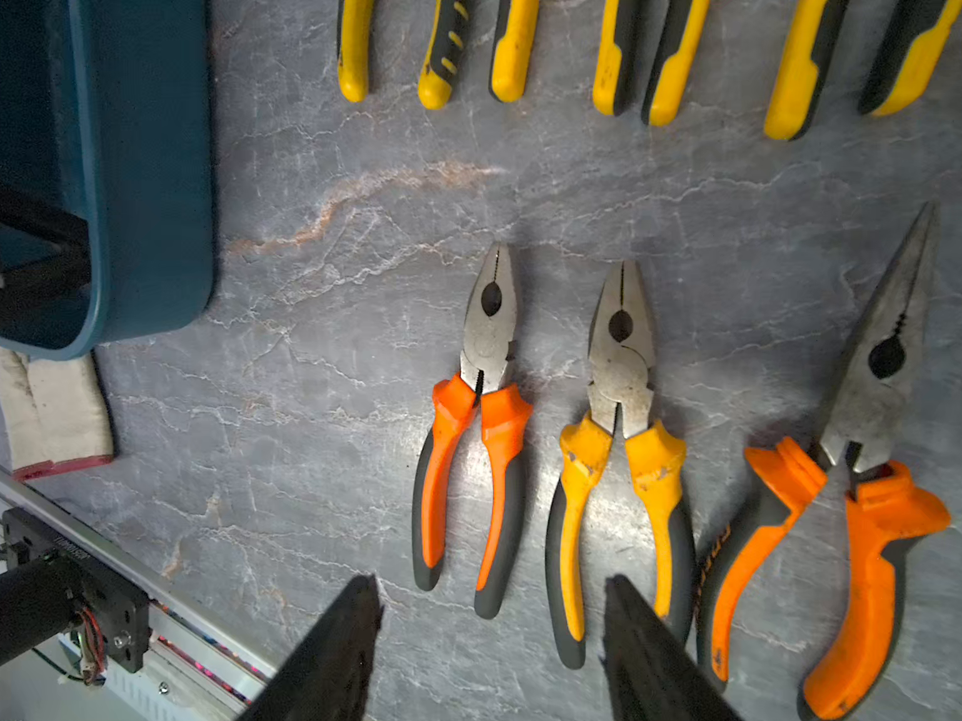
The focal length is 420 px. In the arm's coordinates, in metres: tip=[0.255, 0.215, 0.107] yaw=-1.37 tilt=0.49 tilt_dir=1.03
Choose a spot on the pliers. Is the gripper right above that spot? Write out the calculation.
Pliers: pixel (621, 352)
Spot straight below the gripper: (560, 472)
Gap right in the image ≈ 0.022 m
Gap up in the image ≈ 0.047 m
Image right, in the arm's axes = (cos(yaw), sin(yaw)) = (cos(-1.37), sin(-1.37)) = (0.199, -0.980)
Image up, in the arm's axes = (-sin(yaw), cos(yaw)) = (0.980, 0.199)
Move = gap right × image right + gap up × image up = 0.022 × (0.199, -0.980) + 0.047 × (0.980, 0.199) = (0.050, -0.012) m
Target = tip + move = (0.255, 0.215) + (0.050, -0.012) = (0.305, 0.203) m
Distance to move = √(0.050² + (-0.012)²) = 0.051 m
Lined up (within 0.02 m)? 0.051 ≥ 0.02, so no
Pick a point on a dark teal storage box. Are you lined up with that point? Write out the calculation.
Dark teal storage box: pixel (62, 92)
Spot straight below the gripper: (560, 472)
Gap right in the image ≈ -0.316 m
Gap up in the image ≈ 0.182 m
Image right, in the arm's axes = (cos(yaw), sin(yaw)) = (cos(-1.37), sin(-1.37)) = (0.199, -0.980)
Image up, in the arm's axes = (-sin(yaw), cos(yaw)) = (0.980, 0.199)
Move = gap right × image right + gap up × image up = -0.316 × (0.199, -0.980) + 0.182 × (0.980, 0.199) = (0.115, 0.346) m
Target = tip + move = (0.255, 0.215) + (0.115, 0.346) = (0.370, 0.561) m
Distance to move = √(0.115² + 0.346²) = 0.365 m
Lined up (within 0.02 m)? 0.365 ≥ 0.02, so no
